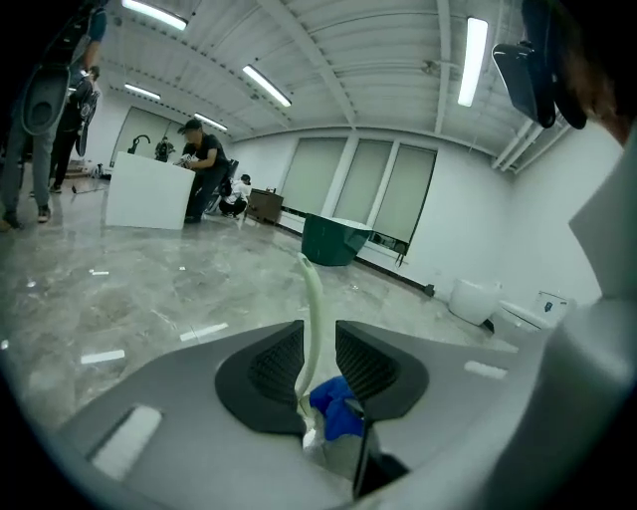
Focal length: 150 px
Q: Less than 360 centimetres from the camera: is that where the spot at pixel <443, 147> is?
A: yes
Q: Between the spot at pixel <318, 188> and the spot at pixel <432, 275>, which is nearer the lens?
A: the spot at pixel <432, 275>
Q: From where this photo was taken, how far away is the spot at pixel <407, 168>? A rough figure will do. Don't use digits.
A: two hundred forty-two centimetres
Q: How much distance separates the camera from the spot at pixel <254, 242>? A rough figure will do. Don't use digits.
A: one hundred sixty-two centimetres
Q: Relative to the camera, is the spot at pixel <307, 334> farther off than the spot at pixel <389, 199>?
A: no
Q: I'd like to know the distance between the spot at pixel <389, 199> and the spot at pixel <432, 275>. A rough figure will do. Don't use digits.
A: one hundred fifty-five centimetres
Q: Q: distance between the spot at pixel <443, 147> and the spot at pixel <307, 334>? A rough figure will do. Don't use digits.
A: three hundred fifty-three centimetres
